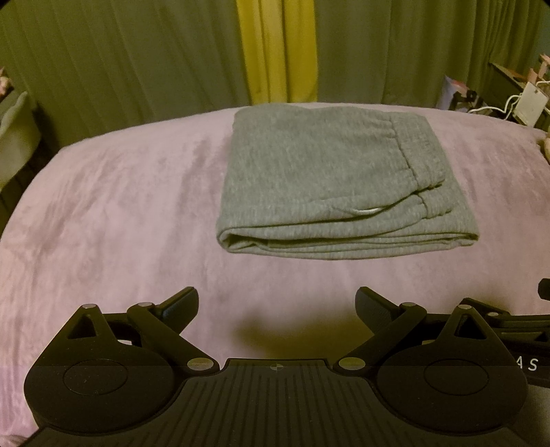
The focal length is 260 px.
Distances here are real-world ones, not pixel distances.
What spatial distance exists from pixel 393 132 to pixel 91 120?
4.754 ft

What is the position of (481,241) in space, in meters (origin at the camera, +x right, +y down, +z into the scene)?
(0.308, 0.018, 0.295)

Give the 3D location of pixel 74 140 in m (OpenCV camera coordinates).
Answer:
(-1.177, -0.523, 1.115)

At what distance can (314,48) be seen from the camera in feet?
3.01

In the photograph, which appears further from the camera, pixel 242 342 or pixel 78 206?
pixel 78 206

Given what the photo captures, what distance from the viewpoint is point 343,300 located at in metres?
0.28

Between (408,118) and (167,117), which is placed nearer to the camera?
(408,118)

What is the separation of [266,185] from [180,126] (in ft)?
1.05

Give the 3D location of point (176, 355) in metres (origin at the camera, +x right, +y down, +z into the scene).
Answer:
(-0.027, 0.035, 0.063)

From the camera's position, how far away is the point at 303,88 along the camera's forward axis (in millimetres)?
1086

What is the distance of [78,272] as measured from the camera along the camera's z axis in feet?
1.02

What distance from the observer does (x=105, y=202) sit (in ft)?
1.25

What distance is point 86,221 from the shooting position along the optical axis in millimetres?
360

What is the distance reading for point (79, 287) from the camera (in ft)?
0.98

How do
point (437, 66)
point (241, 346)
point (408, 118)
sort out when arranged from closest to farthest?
point (241, 346) < point (408, 118) < point (437, 66)

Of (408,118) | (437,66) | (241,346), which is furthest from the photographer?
(437,66)

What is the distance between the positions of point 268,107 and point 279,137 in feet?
0.26

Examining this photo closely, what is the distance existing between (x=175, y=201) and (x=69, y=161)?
0.40 metres

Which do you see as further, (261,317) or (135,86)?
(135,86)

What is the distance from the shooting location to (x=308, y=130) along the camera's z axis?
346 millimetres

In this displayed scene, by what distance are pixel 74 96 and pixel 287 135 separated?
4.387 ft

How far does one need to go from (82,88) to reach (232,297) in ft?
4.48

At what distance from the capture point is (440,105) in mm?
1000
